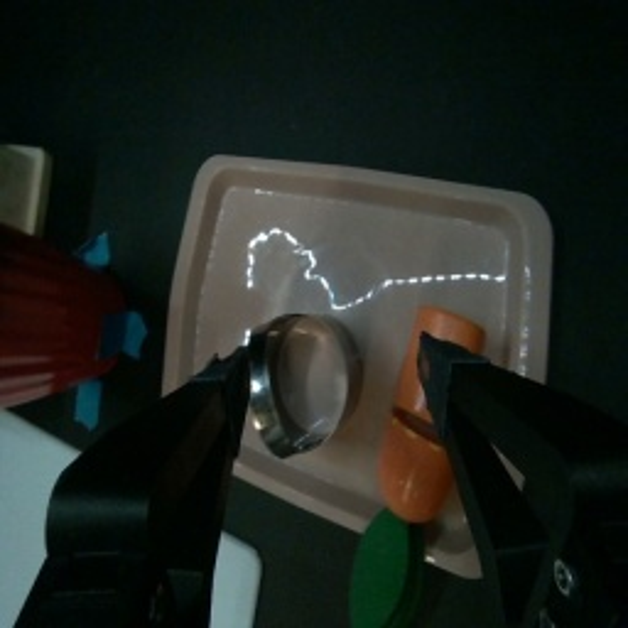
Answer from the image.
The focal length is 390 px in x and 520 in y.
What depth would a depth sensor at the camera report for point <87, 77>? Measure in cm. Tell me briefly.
28.2 cm from the camera.
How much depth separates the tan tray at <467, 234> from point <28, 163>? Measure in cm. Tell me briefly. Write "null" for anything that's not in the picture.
By about 7.7 cm.
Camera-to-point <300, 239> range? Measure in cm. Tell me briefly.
Roughly 21.3 cm.
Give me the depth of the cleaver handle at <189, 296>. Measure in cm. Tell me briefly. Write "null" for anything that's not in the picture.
null
